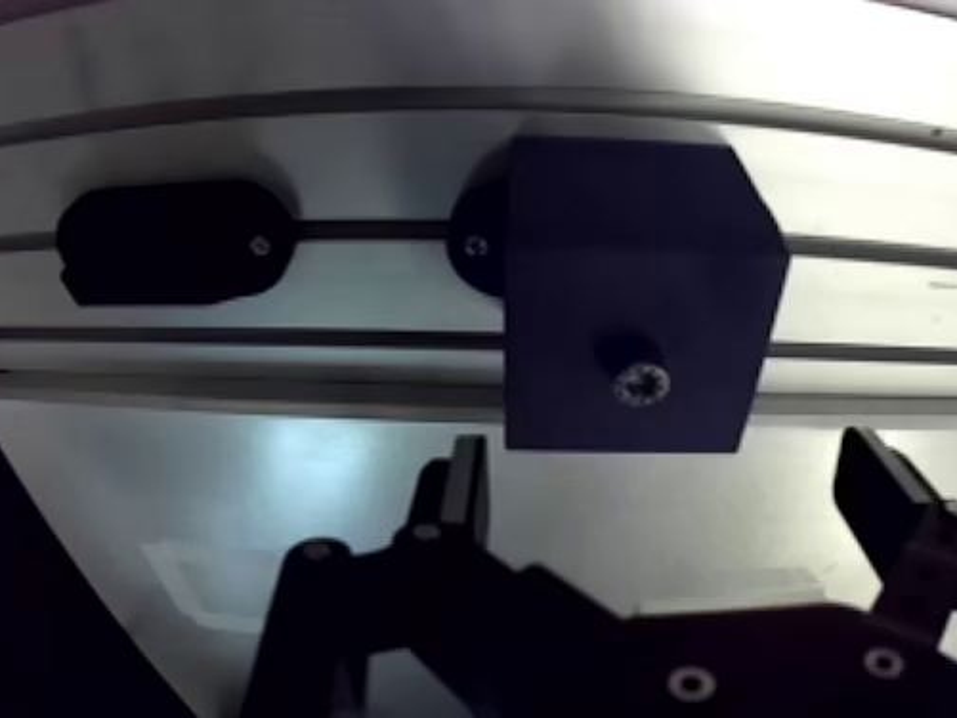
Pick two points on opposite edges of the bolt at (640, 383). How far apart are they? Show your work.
Actual size ≈ 1.5 cm
Opposite edges: (614, 383), (669, 383)
Apparent size = 669 - 614 = 55 px
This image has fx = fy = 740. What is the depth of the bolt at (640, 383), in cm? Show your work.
Depth = focal length * actual size / apparent size = 740 * 1.5 / 55 = 20.2 cm
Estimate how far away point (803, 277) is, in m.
0.267
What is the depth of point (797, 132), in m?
0.228
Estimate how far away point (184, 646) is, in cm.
45.2
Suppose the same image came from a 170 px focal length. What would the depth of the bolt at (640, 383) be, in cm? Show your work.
Depth = focal length * actual size / apparent size = 170 * 1.5 / 55 = 4.6 cm
